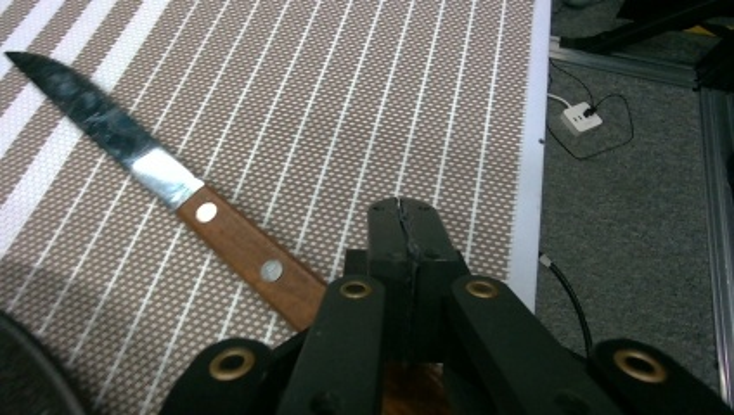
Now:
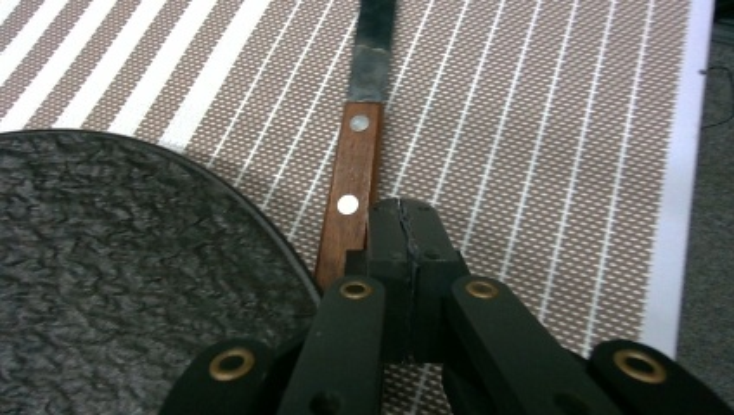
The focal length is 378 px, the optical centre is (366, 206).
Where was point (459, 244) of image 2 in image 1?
hidden
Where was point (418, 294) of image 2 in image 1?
on the gripper
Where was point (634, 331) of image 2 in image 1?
hidden
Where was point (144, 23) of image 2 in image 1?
out of view
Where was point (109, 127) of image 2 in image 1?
out of view
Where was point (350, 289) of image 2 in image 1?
on the gripper
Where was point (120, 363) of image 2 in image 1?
out of view
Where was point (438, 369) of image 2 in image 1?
on the gripper
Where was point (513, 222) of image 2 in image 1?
hidden
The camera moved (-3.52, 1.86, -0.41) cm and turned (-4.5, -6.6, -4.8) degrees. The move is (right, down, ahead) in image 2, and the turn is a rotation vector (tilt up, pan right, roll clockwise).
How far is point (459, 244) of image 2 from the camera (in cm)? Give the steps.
Match in image 1: hidden, so can't triangulate
Depth ≈ 11.3 cm
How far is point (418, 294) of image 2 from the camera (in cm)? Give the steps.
Match in image 1: it moves with the camera, so can't triangulate
Depth ≈ 7.5 cm
